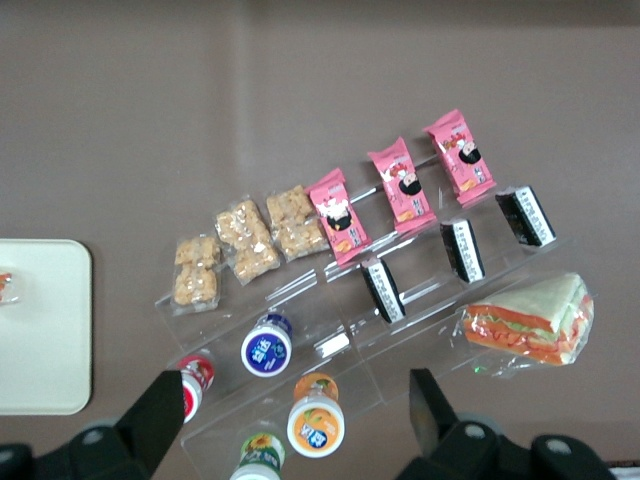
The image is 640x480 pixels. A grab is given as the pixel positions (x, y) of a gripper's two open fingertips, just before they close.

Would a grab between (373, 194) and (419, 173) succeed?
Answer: Yes

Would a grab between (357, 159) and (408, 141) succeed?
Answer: No

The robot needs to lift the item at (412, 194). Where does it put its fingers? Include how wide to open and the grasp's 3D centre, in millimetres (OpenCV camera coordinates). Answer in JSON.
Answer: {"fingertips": [[372, 199], [423, 179]], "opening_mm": 78, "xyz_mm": [107, -75, 559]}

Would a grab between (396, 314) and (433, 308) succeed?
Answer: No

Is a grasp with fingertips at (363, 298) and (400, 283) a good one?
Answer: Yes

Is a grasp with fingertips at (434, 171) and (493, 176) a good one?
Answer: No

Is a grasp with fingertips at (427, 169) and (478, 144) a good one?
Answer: Yes

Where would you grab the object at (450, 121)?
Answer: [[428, 172], [484, 154]]

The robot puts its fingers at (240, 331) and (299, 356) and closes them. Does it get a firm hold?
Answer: Yes

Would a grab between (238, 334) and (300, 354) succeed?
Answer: Yes

